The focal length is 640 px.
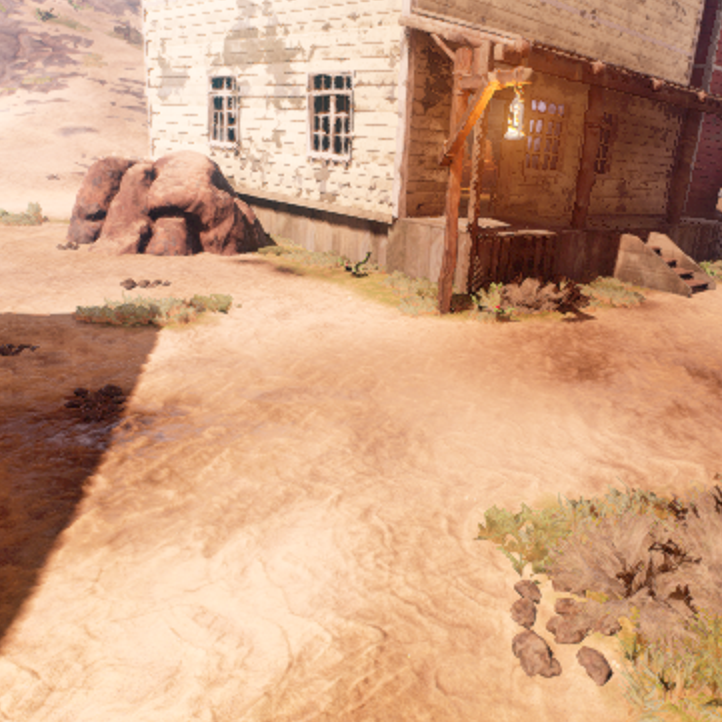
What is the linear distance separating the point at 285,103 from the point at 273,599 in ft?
38.8

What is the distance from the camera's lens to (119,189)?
41.8ft

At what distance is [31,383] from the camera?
5949 millimetres

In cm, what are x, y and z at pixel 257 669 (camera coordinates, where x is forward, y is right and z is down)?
(277, -42, 131)

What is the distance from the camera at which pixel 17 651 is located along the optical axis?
114 inches

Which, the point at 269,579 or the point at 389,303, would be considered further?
the point at 389,303

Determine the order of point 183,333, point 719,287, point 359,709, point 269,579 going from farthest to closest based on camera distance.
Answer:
point 719,287
point 183,333
point 269,579
point 359,709

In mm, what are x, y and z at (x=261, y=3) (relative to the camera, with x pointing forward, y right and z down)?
(13164, -1896, -7102)

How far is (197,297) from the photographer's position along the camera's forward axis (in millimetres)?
8748

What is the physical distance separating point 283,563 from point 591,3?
13.6 metres

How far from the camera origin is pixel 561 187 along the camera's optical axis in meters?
13.8

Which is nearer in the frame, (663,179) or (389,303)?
(389,303)

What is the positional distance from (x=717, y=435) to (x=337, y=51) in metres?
9.51

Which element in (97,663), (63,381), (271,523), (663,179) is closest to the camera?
(97,663)

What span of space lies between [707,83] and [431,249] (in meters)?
12.2

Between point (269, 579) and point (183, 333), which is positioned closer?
point (269, 579)

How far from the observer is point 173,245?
12.1m

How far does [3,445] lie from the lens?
15.7 ft

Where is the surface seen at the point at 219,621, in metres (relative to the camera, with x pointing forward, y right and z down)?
(3.07, -0.64, 1.21)

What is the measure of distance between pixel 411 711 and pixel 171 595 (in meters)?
1.35

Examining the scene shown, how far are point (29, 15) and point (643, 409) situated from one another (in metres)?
40.4

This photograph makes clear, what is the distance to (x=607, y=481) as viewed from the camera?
4478mm

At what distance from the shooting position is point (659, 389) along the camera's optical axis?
21.0 ft
